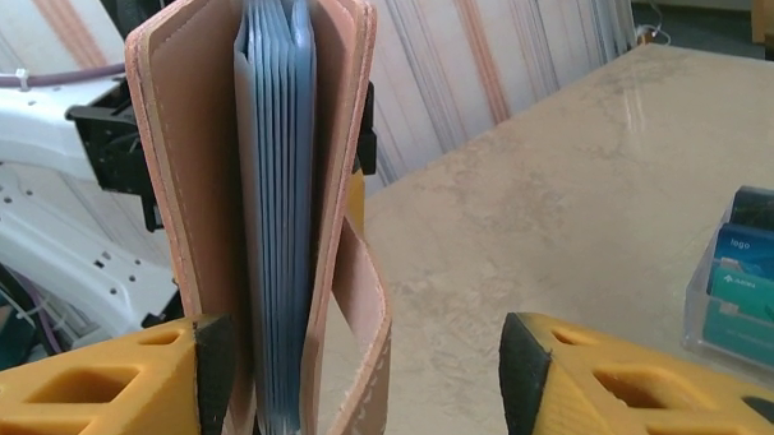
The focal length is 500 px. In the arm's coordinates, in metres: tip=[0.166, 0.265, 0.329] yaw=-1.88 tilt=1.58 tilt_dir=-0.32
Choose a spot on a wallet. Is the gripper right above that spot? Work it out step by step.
Wallet: at (179, 52)
Going straight down, the gripper lands at: (365, 336)
Error right in the picture ≈ -0.008 m
Error up in the picture ≈ 0.007 m
Picture right, in the arm's axes = (cos(yaw), sin(yaw)) = (cos(-1.88), sin(-1.88)) = (-0.304, -0.953)
Picture up, in the arm's axes = (-sin(yaw), cos(yaw)) = (0.953, -0.304)
Move = error right × picture right + error up × picture up = -0.008 × (-0.304, -0.953) + 0.007 × (0.953, -0.304) = (0.009, 0.005) m
Goal = tip + move = (0.166, 0.265) + (0.009, 0.005) = (0.175, 0.270) m
Length of the move = √(0.009² + 0.005²) = 0.010 m
Lined up (within 0.02 m)? 0.010 < 0.02, so yes
